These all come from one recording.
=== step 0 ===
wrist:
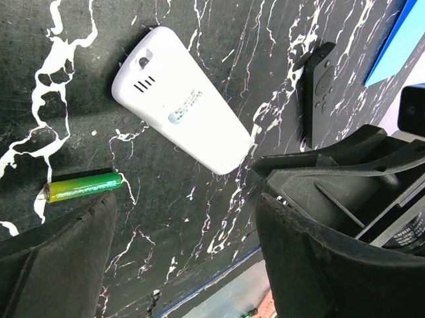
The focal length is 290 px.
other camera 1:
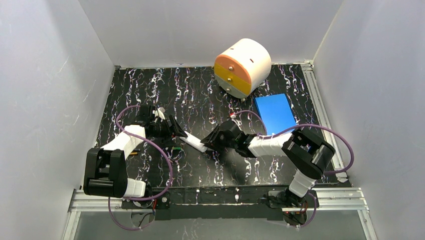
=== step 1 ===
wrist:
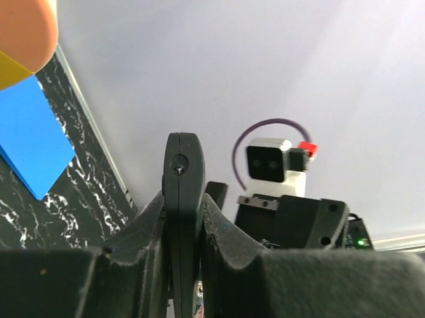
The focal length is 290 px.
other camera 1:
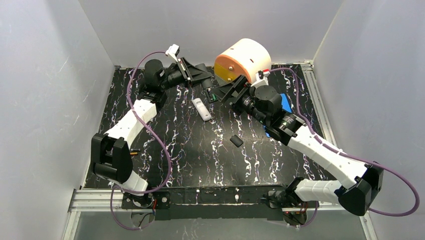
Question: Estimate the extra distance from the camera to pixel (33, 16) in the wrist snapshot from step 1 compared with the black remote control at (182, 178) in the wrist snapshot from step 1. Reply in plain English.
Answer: Approximately 5.5 inches.

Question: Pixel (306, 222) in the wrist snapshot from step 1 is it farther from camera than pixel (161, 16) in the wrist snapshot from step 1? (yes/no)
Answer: No

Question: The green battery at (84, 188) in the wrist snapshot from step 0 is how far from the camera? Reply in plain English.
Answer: Close to 6.1 inches.

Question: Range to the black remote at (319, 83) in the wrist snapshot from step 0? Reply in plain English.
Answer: Maybe 11.7 inches.

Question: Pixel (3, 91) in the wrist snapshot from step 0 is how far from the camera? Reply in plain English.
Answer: 4.3 inches.

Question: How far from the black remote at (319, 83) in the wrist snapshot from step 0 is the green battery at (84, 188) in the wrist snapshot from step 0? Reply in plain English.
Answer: I get 9.7 inches.

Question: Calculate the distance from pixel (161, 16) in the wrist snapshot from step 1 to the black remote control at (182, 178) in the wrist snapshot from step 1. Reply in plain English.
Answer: 25.9 inches

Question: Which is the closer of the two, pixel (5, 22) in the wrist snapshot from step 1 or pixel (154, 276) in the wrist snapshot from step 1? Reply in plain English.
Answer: It looks like pixel (154, 276) in the wrist snapshot from step 1 is nearer.

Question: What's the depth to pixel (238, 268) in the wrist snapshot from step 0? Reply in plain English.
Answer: About 19.7 inches.

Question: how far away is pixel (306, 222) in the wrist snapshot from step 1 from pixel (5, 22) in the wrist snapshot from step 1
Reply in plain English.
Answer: That's roughly 12.4 inches.

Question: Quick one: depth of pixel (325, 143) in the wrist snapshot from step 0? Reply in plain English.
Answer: Looks like 18.7 inches.

